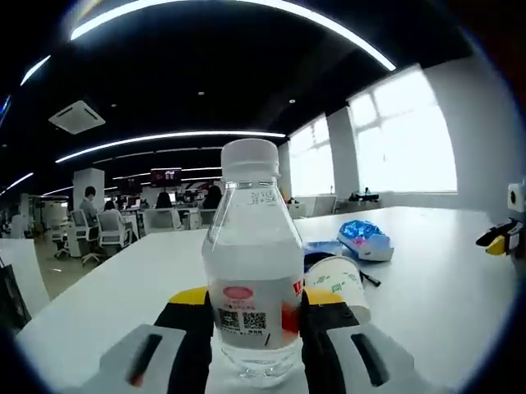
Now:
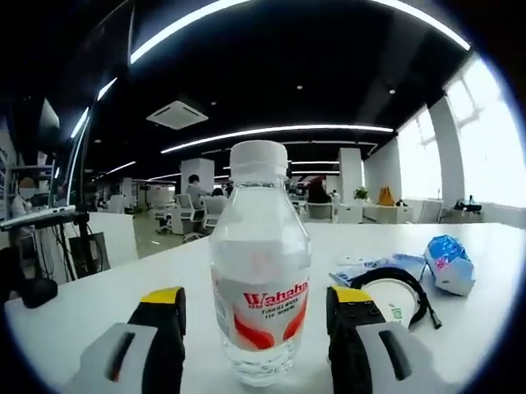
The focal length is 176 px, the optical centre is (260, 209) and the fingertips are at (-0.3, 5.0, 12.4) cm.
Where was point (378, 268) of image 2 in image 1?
[307, 254]
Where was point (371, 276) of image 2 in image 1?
[312, 258]
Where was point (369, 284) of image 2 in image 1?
[317, 264]
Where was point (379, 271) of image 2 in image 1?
[312, 255]
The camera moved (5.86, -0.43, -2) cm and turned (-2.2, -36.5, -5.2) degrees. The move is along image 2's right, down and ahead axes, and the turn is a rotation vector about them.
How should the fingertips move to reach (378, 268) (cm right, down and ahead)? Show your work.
Same point in image 1: (307, 254)
Lens distortion: too large to triangulate
Depth ≈ 22.4 cm
Right of the camera ≈ 18.9 cm
Down from the camera ≈ 9.5 cm
From the fingertips = (right, down, depth) − fingertips = (18.9, 9.5, 22.4) − (-0.3, 5.0, 12.4) = (19.2, 4.5, 10.0) cm
Between the fingers? no
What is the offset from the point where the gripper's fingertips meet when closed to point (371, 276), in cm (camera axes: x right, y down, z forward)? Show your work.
Same point in image 1: (312, 258)
Lens distortion: too large to triangulate
Depth ≈ 21.8 cm
Right of the camera ≈ 17.2 cm
Down from the camera ≈ 10.3 cm
From the fingertips = (right, down, depth) − fingertips = (17.2, 10.3, 21.8) − (-0.3, 5.0, 12.4) = (17.5, 5.3, 9.4) cm
Between the fingers? no
